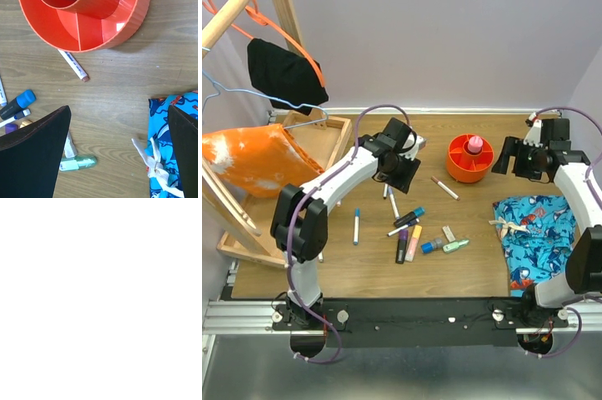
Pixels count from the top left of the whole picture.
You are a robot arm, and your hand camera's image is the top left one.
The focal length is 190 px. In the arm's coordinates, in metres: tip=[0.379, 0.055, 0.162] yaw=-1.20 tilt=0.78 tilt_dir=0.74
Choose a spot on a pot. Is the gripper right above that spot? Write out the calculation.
Pot: pixel (88, 22)
Where the gripper would land: (154, 83)
Offset right in the picture ~ -0.066 m
Offset up in the picture ~ 0.084 m
Picture right, in the arm's axes = (cos(yaw), sin(yaw)) = (cos(-1.20), sin(-1.20)) = (0.362, -0.932)
Picture up, in the arm's axes = (-sin(yaw), cos(yaw)) = (0.932, 0.362)
Move = offset right * picture right + offset up * picture up = -0.066 * (0.362, -0.932) + 0.084 * (0.932, 0.362) = (0.054, 0.092) m
New position = tip + move = (0.379, 0.055) + (0.054, 0.092) = (0.433, 0.147) m
Distance to move = sqrt(0.054**2 + 0.092**2) = 0.107 m
Lined up (within 0.02 m)? 0.107 >= 0.02, so no
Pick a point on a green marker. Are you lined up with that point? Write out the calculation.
Green marker: pixel (77, 163)
Where the gripper would land: (154, 83)
Offset right in the picture ~ -0.142 m
Offset up in the picture ~ -0.155 m
Picture right, in the arm's axes = (cos(yaw), sin(yaw)) = (cos(-1.20), sin(-1.20)) = (0.362, -0.932)
Picture up, in the arm's axes = (-sin(yaw), cos(yaw)) = (0.932, 0.362)
Move = offset right * picture right + offset up * picture up = -0.142 * (0.362, -0.932) + (-0.155) * (0.932, 0.362) = (-0.196, 0.076) m
New position = tip + move = (0.379, 0.055) + (-0.196, 0.076) = (0.183, 0.131) m
Distance to move = sqrt((-0.196)**2 + 0.076**2) = 0.210 m
Lined up (within 0.02 m)? 0.210 >= 0.02, so no
